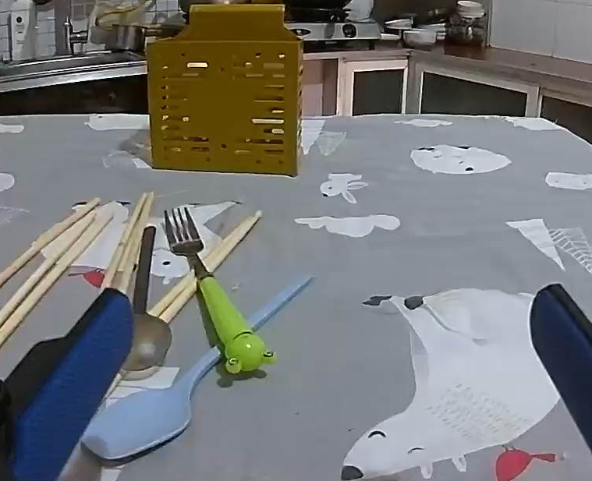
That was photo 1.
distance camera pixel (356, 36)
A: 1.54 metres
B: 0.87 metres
A: 1.54 metres
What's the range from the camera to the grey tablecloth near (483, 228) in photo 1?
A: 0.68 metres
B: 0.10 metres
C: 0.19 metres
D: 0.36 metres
D: 0.36 metres
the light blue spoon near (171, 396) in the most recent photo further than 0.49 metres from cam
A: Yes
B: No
B: No
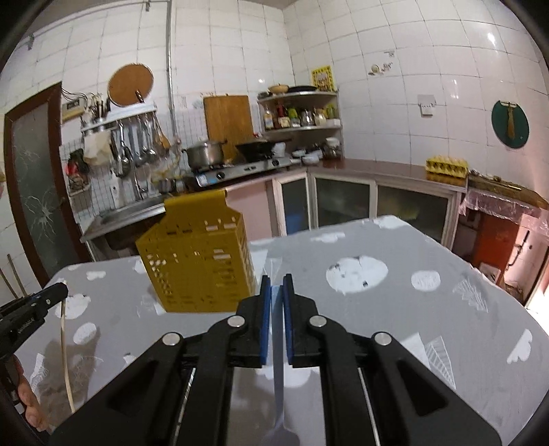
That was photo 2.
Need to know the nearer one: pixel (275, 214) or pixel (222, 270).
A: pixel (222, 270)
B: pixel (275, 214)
A: pixel (222, 270)
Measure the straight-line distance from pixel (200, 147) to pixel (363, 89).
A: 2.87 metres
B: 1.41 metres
B: 1.41 metres
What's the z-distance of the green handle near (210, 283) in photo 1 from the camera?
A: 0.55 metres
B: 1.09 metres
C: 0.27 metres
C: 0.27 metres
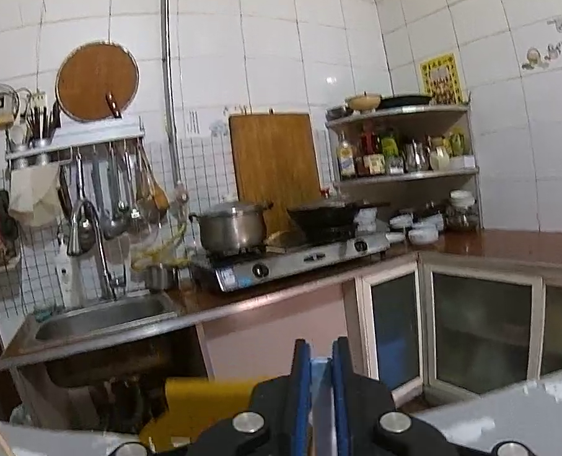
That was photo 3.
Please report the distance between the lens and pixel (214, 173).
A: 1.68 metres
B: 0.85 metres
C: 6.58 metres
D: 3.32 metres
A: 1.68 metres
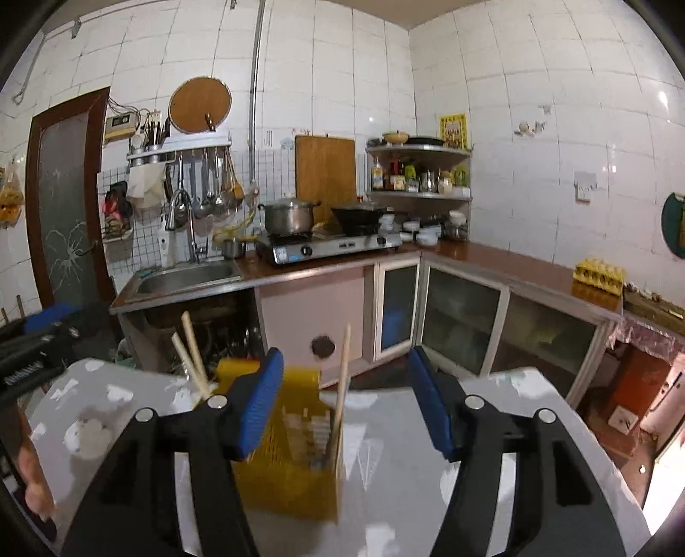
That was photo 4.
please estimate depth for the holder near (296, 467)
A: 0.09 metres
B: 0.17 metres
B: 0.17 metres
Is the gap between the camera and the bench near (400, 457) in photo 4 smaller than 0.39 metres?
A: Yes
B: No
A: Yes
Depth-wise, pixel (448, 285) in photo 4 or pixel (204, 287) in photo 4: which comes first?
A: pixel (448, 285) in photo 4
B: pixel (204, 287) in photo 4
B: pixel (204, 287) in photo 4
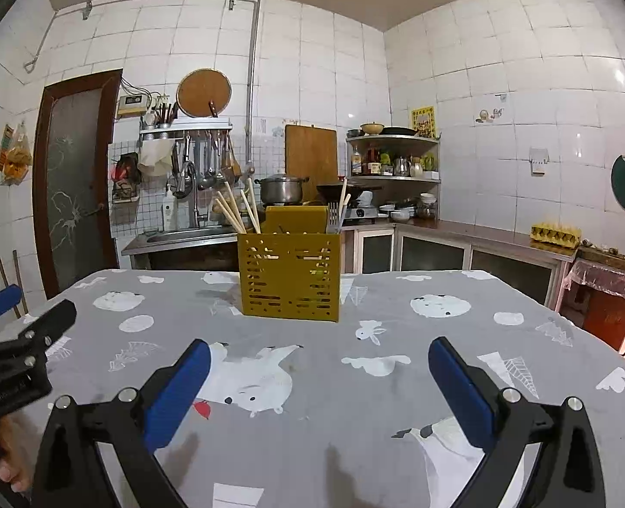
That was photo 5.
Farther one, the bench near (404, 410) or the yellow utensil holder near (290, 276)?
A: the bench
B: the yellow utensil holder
B: the yellow utensil holder
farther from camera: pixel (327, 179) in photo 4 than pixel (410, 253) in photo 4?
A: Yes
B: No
A: Yes
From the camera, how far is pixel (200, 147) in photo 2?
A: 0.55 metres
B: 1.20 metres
B: 1.20 metres
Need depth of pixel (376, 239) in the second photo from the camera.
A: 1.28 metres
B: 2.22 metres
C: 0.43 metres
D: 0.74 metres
C: 0.43 metres
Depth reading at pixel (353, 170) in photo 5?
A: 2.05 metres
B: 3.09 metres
A: 2.05 metres
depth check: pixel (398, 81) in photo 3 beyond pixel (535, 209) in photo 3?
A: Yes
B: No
A: Yes
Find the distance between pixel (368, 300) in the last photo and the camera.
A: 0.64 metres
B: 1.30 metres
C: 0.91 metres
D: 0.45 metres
D: 0.45 metres
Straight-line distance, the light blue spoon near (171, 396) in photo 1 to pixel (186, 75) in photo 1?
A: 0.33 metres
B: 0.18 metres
A: 0.33 metres
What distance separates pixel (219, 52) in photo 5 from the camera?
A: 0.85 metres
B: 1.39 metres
B: 1.39 metres
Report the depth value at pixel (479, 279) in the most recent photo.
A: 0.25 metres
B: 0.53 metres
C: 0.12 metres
B: 0.53 metres
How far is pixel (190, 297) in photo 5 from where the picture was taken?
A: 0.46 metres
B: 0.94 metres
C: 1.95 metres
A: 0.46 metres
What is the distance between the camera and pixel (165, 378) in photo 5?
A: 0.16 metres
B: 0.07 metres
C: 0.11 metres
B: 0.07 metres
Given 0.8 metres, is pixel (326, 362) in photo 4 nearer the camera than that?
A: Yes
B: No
B: No
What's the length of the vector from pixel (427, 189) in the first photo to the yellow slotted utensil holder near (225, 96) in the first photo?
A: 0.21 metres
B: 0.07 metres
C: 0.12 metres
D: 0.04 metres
A: 0.21 metres
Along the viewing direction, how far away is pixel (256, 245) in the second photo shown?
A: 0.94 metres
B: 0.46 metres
B: 0.46 metres
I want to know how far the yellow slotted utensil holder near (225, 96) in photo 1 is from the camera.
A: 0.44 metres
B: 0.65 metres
A: 0.44 metres
